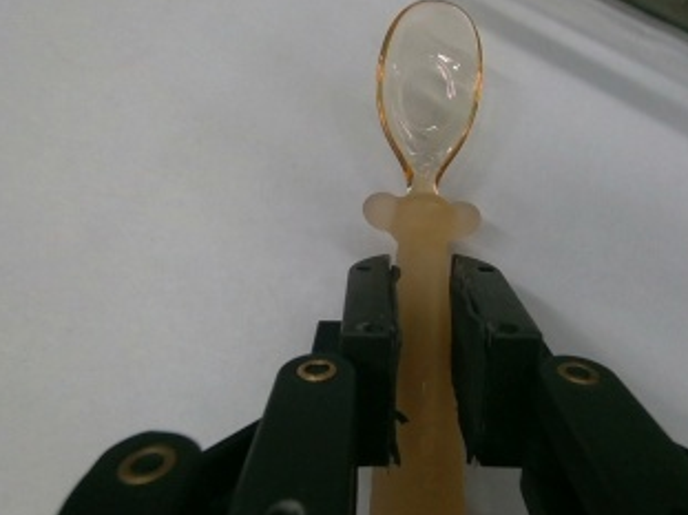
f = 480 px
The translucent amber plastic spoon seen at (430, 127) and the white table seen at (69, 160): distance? My estimate is 10.2 cm.
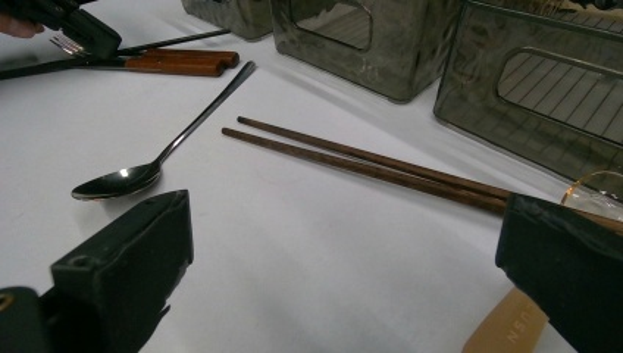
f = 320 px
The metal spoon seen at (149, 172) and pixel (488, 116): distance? My estimate is 20.9 cm.
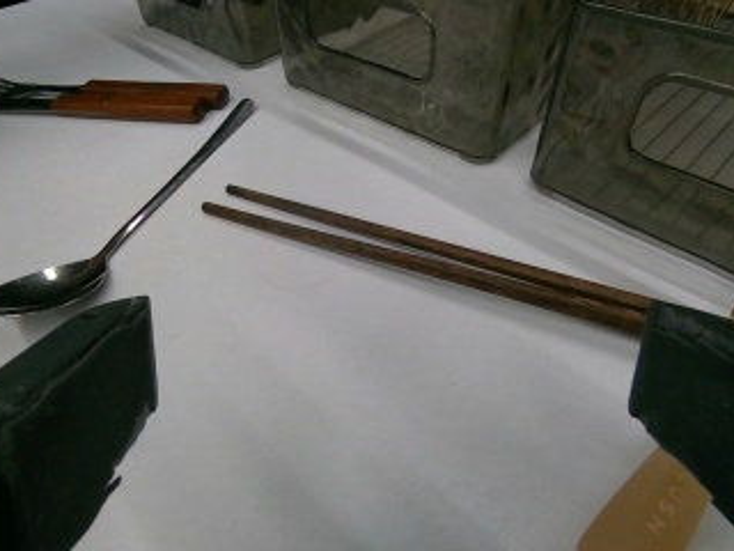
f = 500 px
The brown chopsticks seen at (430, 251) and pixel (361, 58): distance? My estimate is 11.7 cm.
